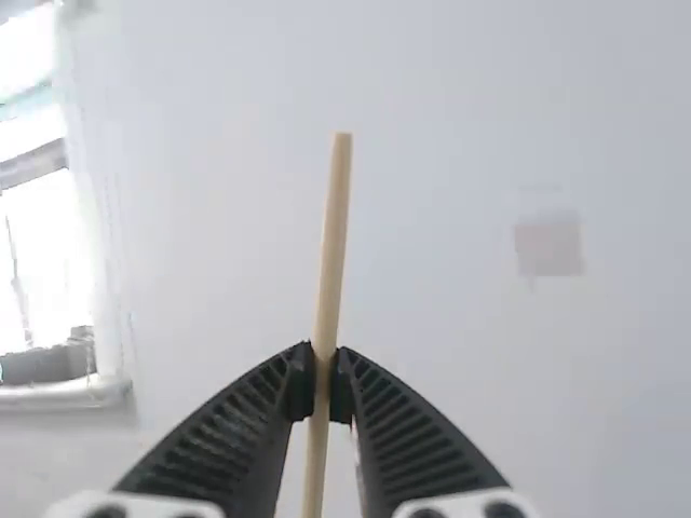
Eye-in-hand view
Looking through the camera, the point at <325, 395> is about 130 mm away.
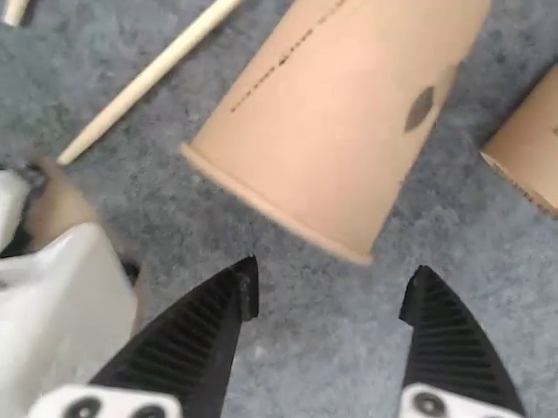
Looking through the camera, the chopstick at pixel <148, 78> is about 146 mm away.
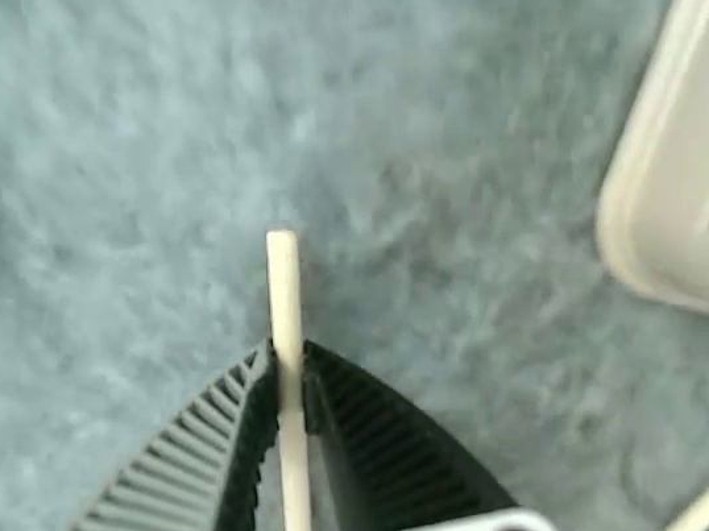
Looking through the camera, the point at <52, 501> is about 124 mm away.
